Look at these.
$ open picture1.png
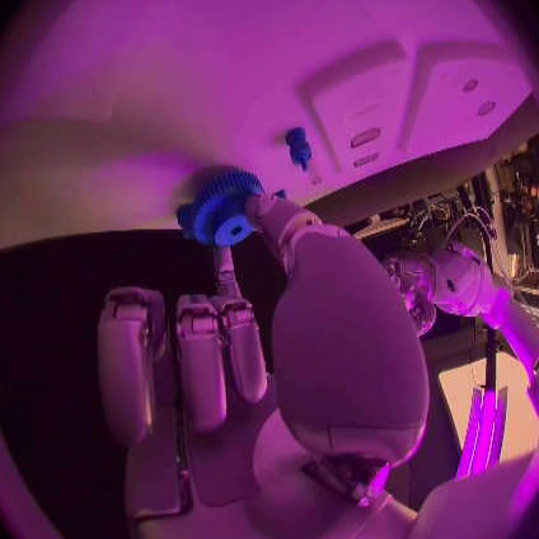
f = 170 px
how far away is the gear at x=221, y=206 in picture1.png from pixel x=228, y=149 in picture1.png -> I'd say 3.9 cm.
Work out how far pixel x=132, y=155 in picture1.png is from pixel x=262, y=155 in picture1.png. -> About 8.2 cm.
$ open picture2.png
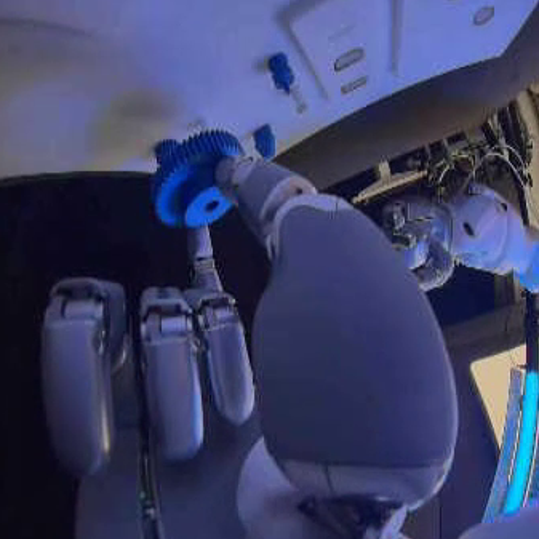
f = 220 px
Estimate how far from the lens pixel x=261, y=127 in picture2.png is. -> It's 19.3 cm away.
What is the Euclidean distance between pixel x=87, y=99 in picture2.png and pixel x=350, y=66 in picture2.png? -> Somewhere around 17.6 cm.
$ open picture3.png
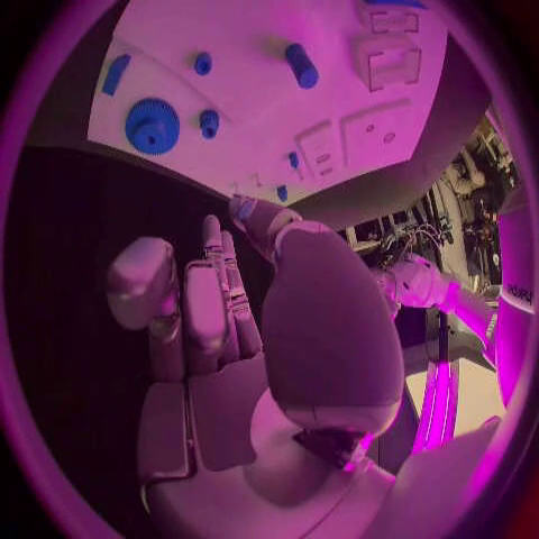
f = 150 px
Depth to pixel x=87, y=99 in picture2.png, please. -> I'd estimate 7.6 cm.
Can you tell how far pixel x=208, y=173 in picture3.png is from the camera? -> 20.7 cm, roughly.
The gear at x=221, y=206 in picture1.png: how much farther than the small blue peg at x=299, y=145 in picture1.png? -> I'd say 3.0 cm.
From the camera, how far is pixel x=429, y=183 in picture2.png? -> It's about 125.0 cm away.
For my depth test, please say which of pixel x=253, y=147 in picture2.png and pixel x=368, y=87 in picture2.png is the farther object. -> It would be pixel x=253, y=147 in picture2.png.
